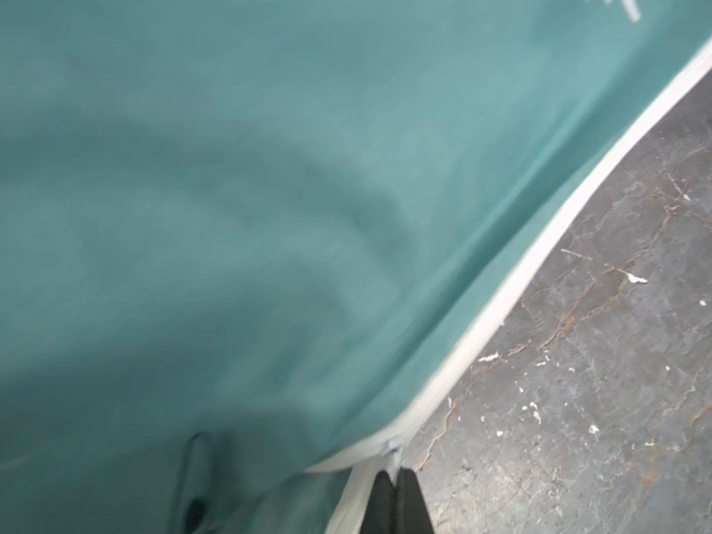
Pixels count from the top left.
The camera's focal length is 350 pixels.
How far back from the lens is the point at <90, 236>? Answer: 13.5 cm.
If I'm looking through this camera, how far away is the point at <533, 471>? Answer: I'd say 19.2 cm.
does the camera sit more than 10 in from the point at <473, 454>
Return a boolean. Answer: false
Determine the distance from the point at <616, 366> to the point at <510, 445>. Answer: That's roughly 8.9 cm.
